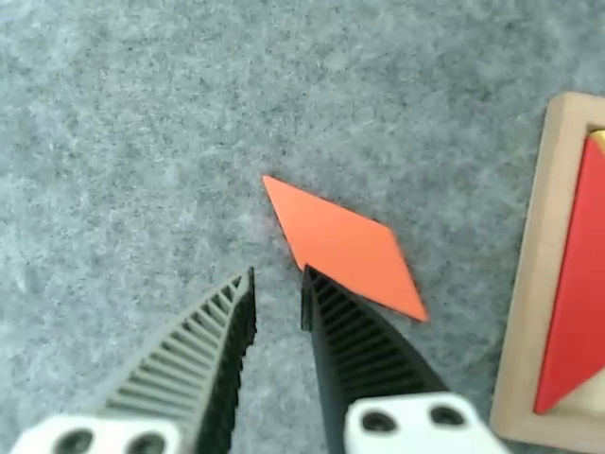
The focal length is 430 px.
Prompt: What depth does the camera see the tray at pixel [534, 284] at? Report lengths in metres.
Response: I'd estimate 0.137 m.

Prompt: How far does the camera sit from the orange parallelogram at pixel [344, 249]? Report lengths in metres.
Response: It's about 0.136 m away.

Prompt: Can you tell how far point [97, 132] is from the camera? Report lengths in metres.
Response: Roughly 0.144 m from the viewpoint.

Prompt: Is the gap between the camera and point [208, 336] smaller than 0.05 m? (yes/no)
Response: No.

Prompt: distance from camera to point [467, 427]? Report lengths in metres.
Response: Maybe 0.071 m.

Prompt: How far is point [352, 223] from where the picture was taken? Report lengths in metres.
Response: The depth is 0.136 m.

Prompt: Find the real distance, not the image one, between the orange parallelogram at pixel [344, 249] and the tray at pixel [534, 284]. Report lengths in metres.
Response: Just about 0.062 m.

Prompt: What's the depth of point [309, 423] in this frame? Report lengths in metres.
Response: Point [309, 423] sits about 0.144 m away.

